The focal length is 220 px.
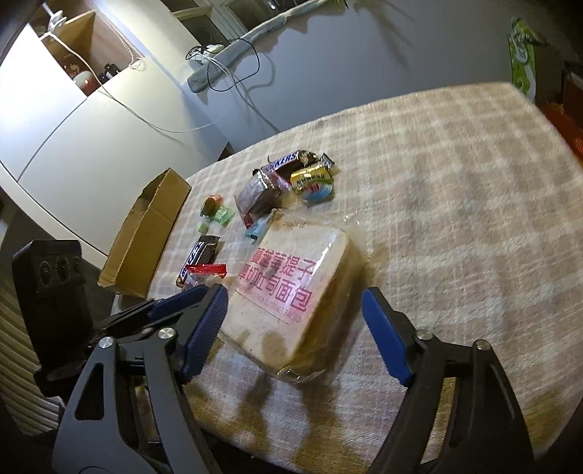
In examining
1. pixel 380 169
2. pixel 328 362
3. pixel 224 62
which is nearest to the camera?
pixel 328 362

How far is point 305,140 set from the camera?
11.61 inches

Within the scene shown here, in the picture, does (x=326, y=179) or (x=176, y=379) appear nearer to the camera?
(x=176, y=379)

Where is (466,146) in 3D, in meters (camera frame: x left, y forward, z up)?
(-0.166, 0.156, 0.080)

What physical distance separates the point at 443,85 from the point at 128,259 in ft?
2.946

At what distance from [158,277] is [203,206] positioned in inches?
5.44

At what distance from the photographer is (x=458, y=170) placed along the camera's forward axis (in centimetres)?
15.1

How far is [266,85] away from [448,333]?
2.534ft

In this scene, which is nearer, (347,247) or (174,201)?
(347,247)

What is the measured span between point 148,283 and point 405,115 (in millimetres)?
445

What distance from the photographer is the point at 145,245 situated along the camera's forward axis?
0.316 m

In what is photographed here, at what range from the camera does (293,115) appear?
70.8cm

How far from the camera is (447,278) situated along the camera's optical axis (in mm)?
117

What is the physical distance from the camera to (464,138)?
0.529 feet

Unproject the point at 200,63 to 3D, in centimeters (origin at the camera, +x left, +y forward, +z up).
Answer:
(39.7, 70.5, 71.0)

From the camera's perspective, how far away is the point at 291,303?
12.7 centimetres

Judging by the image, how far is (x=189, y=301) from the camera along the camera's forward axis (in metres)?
0.164

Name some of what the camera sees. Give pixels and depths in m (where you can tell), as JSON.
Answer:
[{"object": "open cardboard box", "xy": [146, 233], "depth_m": 0.320}, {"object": "green bag", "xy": [521, 55]}]
